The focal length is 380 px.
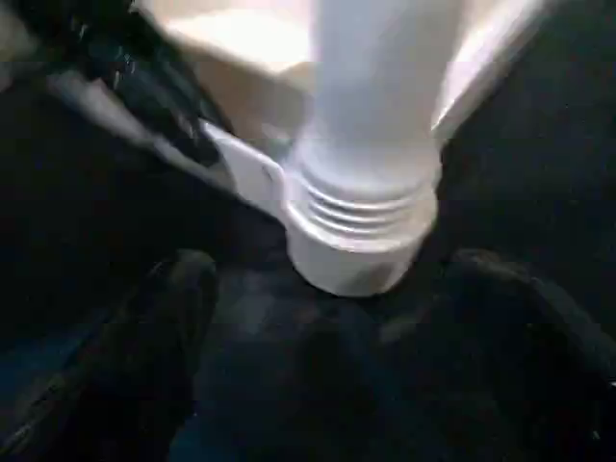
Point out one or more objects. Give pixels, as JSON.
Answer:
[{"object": "corner socket", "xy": [361, 231]}]

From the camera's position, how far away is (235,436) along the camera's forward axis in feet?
0.518

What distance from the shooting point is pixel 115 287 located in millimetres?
199

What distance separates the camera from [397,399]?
167mm

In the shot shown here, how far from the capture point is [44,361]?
0.566ft

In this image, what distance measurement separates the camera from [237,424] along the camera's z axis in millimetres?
161

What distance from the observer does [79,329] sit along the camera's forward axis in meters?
0.184

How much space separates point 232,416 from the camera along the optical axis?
0.533 ft
